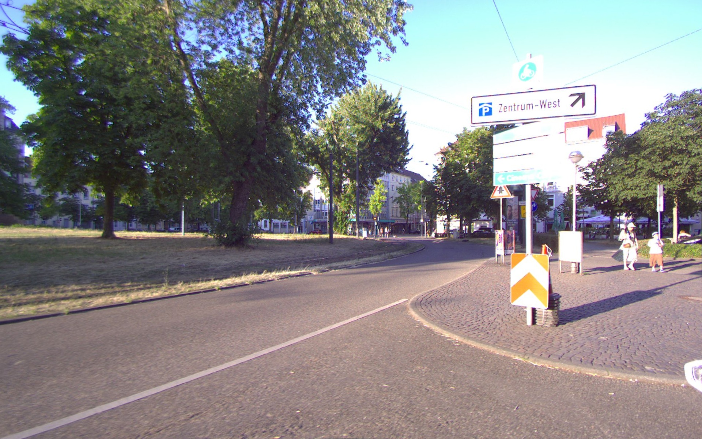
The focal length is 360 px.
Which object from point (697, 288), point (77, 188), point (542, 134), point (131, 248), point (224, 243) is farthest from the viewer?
point (77, 188)

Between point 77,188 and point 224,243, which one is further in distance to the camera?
point 77,188

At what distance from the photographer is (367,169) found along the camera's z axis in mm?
43701

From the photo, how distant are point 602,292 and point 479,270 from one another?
3.61 m

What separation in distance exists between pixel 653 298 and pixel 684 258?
1271 centimetres

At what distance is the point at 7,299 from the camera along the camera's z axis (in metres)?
7.37

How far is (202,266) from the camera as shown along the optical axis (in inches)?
512

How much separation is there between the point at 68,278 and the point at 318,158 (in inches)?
1411

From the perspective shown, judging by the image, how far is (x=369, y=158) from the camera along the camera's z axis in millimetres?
46554

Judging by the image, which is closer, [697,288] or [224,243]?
[697,288]

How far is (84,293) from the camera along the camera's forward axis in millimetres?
8055

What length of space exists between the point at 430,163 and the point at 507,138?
51.1 m

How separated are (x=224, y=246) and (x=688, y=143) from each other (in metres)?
26.2

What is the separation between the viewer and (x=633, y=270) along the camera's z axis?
460 inches

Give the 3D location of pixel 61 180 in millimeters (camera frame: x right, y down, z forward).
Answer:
(-14064, -1903, 17364)

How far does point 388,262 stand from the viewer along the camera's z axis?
1450 centimetres

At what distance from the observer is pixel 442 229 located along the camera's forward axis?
218ft

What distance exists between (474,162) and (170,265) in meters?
36.9

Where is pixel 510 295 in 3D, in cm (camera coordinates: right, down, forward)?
(237, 106, 543)

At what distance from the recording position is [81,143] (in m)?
17.6

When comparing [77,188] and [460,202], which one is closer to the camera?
[77,188]

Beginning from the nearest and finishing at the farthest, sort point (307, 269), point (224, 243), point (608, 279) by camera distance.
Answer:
1. point (608, 279)
2. point (307, 269)
3. point (224, 243)

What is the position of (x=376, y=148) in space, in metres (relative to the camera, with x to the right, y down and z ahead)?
(3.20, -9.85, 50.11)
